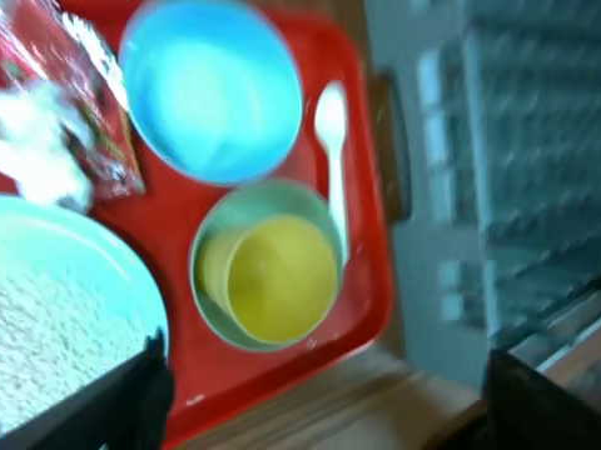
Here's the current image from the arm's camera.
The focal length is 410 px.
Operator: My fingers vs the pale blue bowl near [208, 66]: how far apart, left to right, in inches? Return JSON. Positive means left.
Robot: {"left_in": 3.4}
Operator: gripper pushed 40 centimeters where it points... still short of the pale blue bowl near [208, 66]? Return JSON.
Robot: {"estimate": false}
